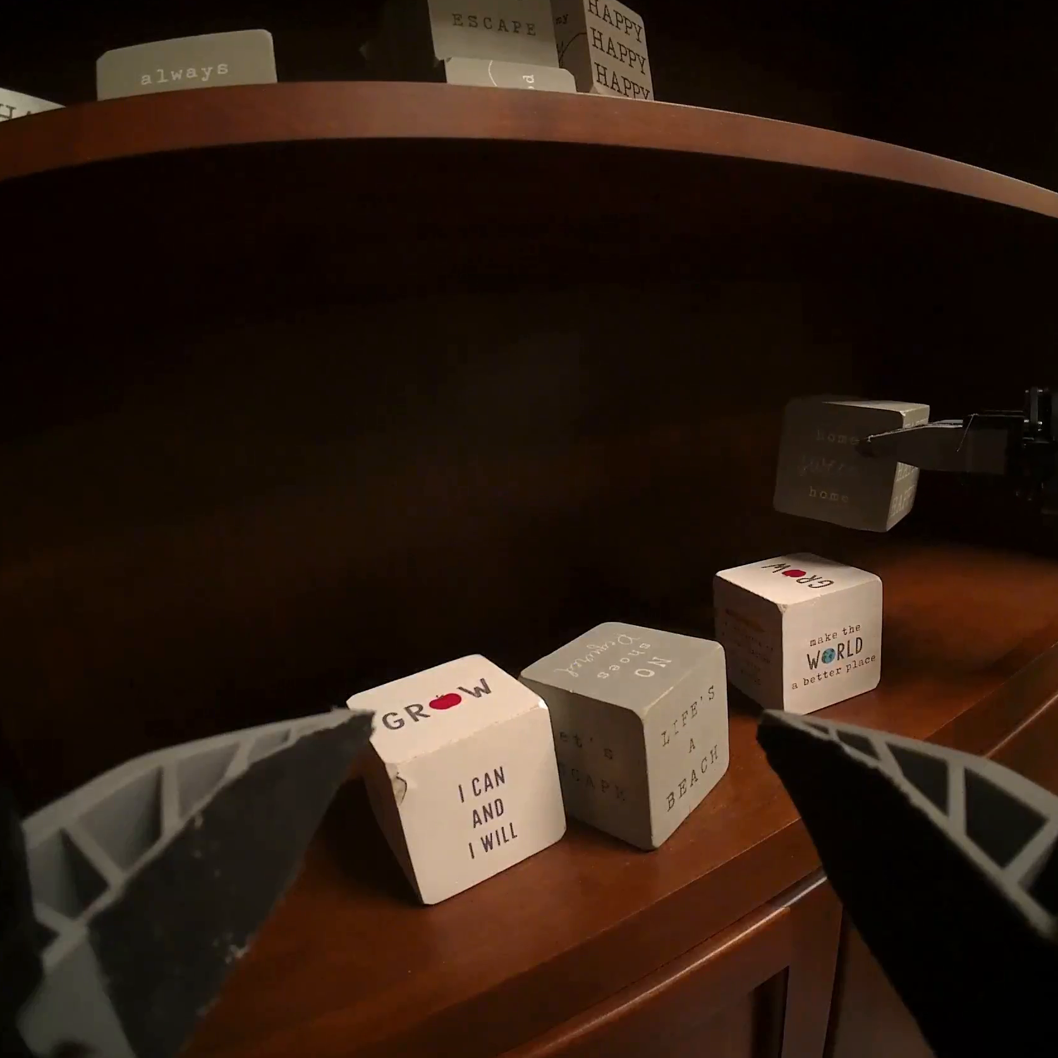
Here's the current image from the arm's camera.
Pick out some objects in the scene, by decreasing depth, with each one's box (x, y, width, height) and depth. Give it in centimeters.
white cube block: [714, 553, 168, 161]; 34.8 cm
white cube block: [442, 57, 134, 36]; 28.3 cm
white cube block: [521, 623, 208, 226]; 25.7 cm
white cube block: [347, 655, 219, 249]; 25.6 cm
white cube block: [96, 29, 181, 71]; 21.4 cm

